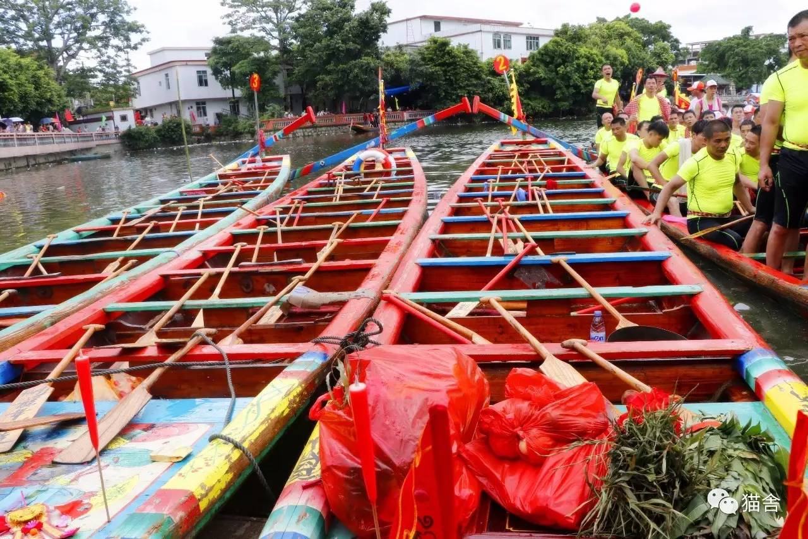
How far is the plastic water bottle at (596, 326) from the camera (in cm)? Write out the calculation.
Endpoints: (598, 310), (598, 342)
Physical span ≈ 18.8 cm
Span in pixels = 342 - 310 = 32 px
Focal length ≈ 530 px
Depth = focal length · physical span / span in pixels = 530 · 18.8 / 32 = 311.4 cm
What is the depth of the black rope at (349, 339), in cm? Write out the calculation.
Endpoints: (315, 343), (377, 320)
Physical span ≈ 32.7 cm
Span in pixels = √((377 - 315)² + (343 - 320)²) = 66 px
Depth = focal length · physical span / span in pixels = 530 · 32.7 / 66 = 262.6 cm
